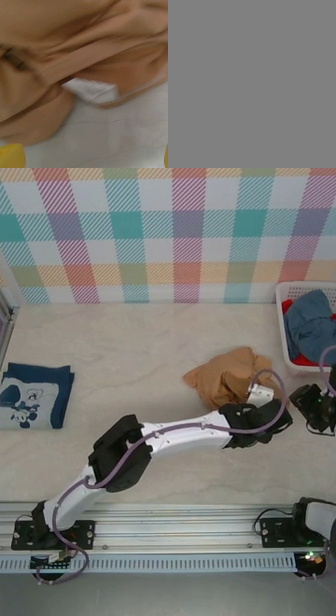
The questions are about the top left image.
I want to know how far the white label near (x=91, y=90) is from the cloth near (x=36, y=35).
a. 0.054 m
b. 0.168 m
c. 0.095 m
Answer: a
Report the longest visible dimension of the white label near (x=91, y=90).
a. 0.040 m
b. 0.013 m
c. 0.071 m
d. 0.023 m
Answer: a
